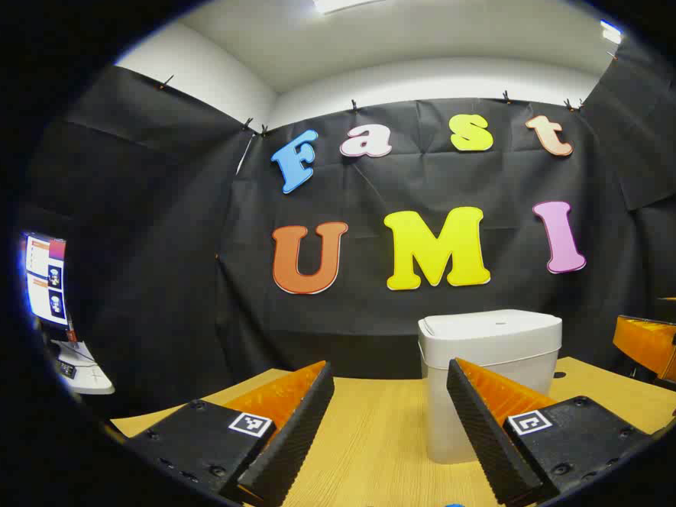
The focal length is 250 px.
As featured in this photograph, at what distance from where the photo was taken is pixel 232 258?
3.149 feet

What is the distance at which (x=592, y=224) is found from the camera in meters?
0.49

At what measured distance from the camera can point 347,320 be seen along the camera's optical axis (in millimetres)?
770

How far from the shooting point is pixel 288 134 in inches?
44.88

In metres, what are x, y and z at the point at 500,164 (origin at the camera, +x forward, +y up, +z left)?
(0.729, 0.407, -0.601)

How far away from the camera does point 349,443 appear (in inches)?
13.27

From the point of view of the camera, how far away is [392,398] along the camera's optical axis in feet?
1.75

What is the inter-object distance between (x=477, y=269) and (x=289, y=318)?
2.211ft

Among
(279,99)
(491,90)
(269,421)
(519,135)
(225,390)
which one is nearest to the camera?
(269,421)

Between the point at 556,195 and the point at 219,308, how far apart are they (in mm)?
1380

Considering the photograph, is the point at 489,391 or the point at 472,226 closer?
the point at 489,391

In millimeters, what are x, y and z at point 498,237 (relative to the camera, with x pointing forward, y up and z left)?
(682, 68, -527)

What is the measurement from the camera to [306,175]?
1020 millimetres

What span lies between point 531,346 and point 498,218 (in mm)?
654

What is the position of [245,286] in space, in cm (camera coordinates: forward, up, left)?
(91.9, -14.3, 37.4)

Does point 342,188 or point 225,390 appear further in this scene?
point 342,188

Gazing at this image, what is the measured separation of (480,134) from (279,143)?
0.96 metres

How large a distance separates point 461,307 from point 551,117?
1.08 metres

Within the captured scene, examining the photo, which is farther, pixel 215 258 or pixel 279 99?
pixel 279 99

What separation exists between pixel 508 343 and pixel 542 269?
24.28 inches

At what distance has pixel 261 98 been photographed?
1.34m

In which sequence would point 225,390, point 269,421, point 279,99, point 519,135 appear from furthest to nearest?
point 279,99 > point 519,135 > point 225,390 > point 269,421

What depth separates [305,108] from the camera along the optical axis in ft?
4.30
